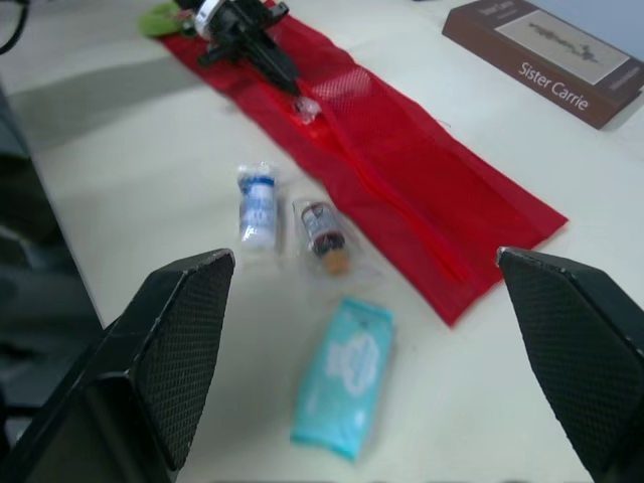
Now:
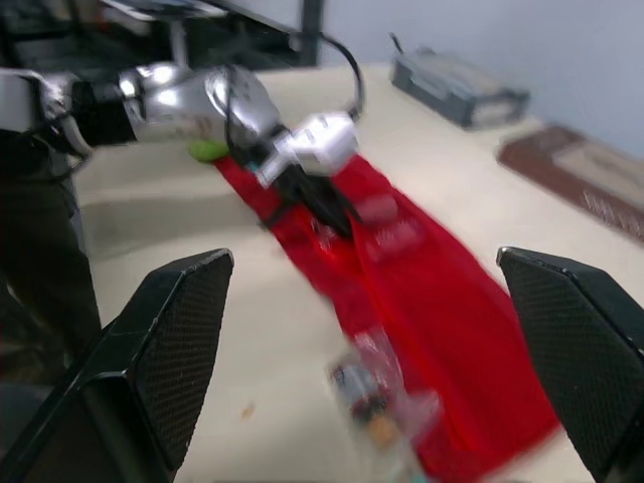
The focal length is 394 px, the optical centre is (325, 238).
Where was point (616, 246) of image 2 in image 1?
[546, 114]
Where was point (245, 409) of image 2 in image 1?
hidden
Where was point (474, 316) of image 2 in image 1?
[406, 176]
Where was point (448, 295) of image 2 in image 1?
[383, 158]
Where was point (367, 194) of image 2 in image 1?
[310, 67]
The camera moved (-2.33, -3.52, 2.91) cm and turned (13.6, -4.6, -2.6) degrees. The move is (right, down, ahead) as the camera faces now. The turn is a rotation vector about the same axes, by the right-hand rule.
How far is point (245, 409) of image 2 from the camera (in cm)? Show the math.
Same point in image 1: hidden, so can't triangulate
Depth ≈ 28.0 cm
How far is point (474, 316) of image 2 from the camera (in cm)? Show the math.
Same point in image 1: (406, 176)
Lens distortion: small
Without the rotation = (406, 176) rotated by (-13.6, 4.6, 2.6) degrees = (440, 274)
Disparity in y = 274 - 316 = -42 px
Pixels from centre = 274 - 238 = 36 px
Depth = (focal length × move down - pixels from centre × move ahead) / disparity = (394 × (-3.52) - 36 × 2.91) / (-42) = (-1386.88 - 104.76) / (-42) = -1491.64 / (-42) = 35.5 cm
